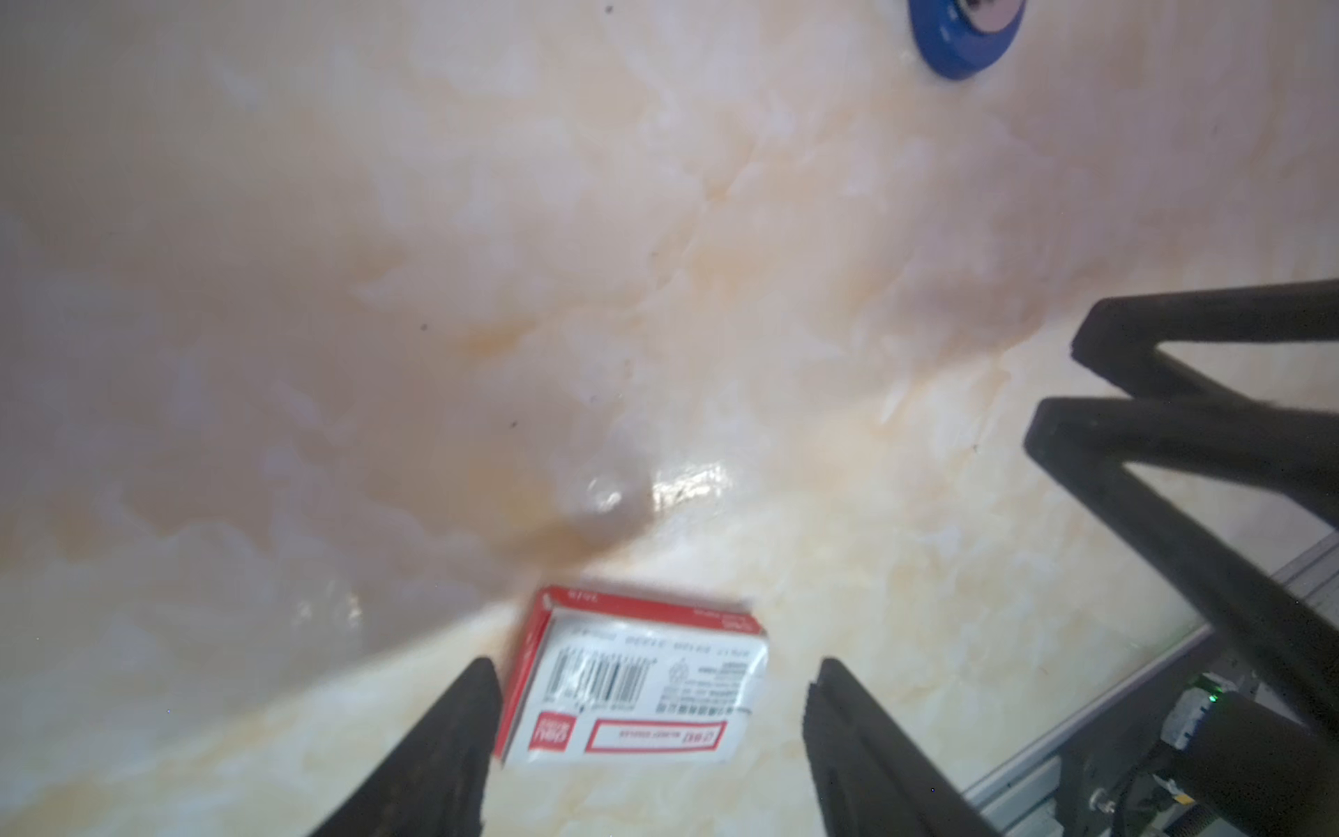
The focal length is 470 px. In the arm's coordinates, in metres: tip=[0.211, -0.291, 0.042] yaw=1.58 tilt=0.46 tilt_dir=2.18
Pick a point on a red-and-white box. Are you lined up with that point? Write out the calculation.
Red-and-white box: pixel (639, 675)
Going straight down, the gripper lands at: (610, 611)
Gap right in the image: about 0.008 m
Gap up in the image: about -0.019 m
Image right, in the arm's axes = (cos(yaw), sin(yaw)) = (cos(1.58), sin(1.58)) = (-0.009, 1.000)
Image up, in the arm's axes = (-sin(yaw), cos(yaw)) = (-1.000, -0.009)
Move = gap right * image right + gap up * image up = 0.008 * (-0.009, 1.000) + (-0.019) * (-1.000, -0.009) = (0.019, 0.008) m
Target = tip + move = (0.211, -0.291) + (0.019, 0.008) = (0.230, -0.283) m
Length of the move = sqrt(0.019^2 + 0.008^2) = 0.021 m
Lined up (within 0.02 m)? 0.021 >= 0.02, so no
